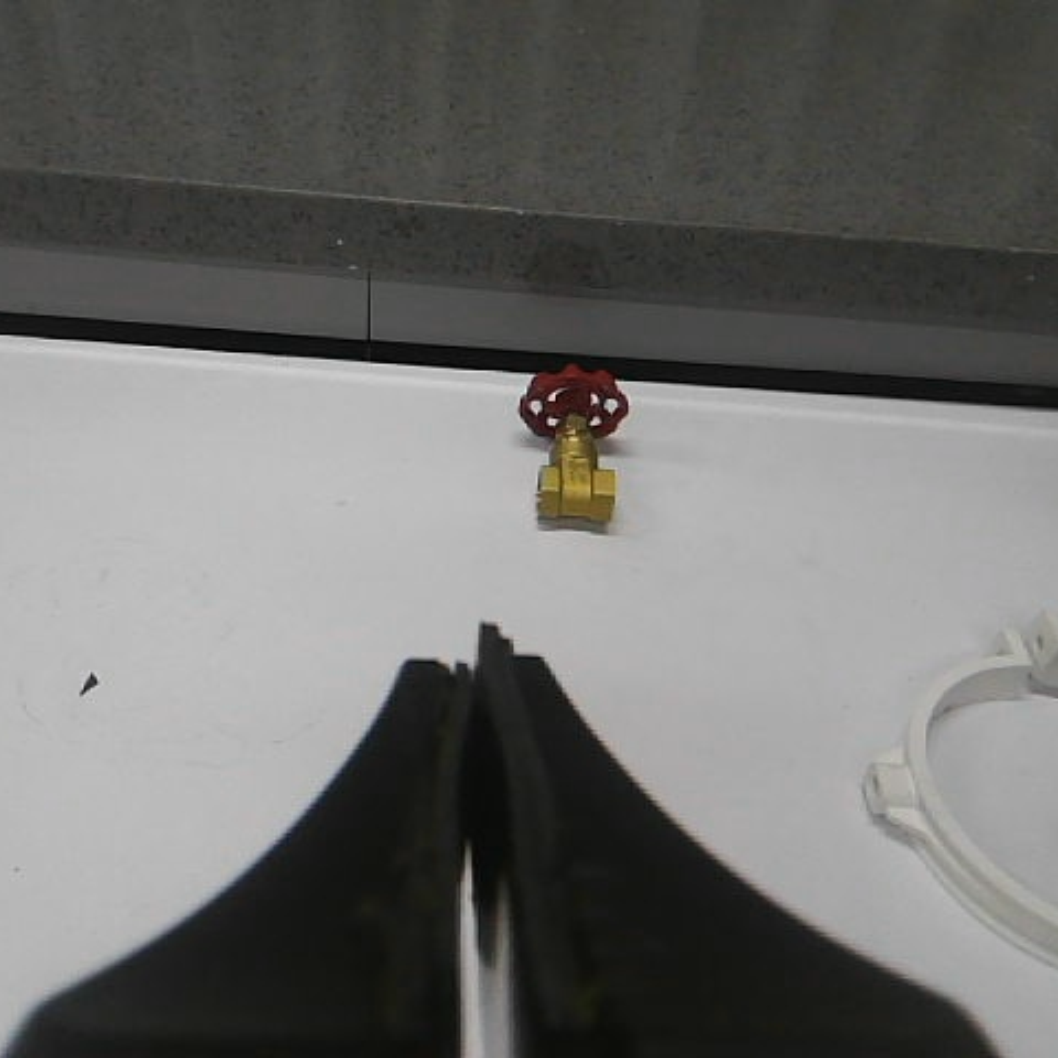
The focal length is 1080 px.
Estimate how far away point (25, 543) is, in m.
0.46
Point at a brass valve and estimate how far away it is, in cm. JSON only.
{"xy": [571, 406], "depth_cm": 52.0}
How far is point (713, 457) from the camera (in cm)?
54.0
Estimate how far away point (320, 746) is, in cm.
39.4
